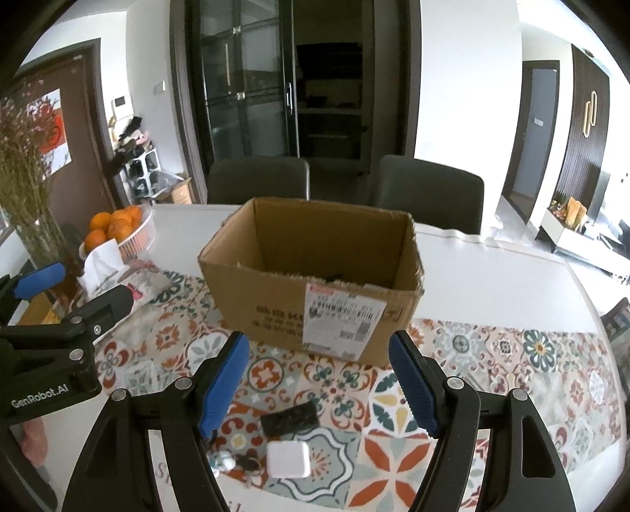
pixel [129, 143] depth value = 123.3cm
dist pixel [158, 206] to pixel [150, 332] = 59.5cm
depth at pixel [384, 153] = 139.2cm
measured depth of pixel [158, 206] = 73.0cm
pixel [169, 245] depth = 53.5cm
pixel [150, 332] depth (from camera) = 34.3cm
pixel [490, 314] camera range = 35.3cm
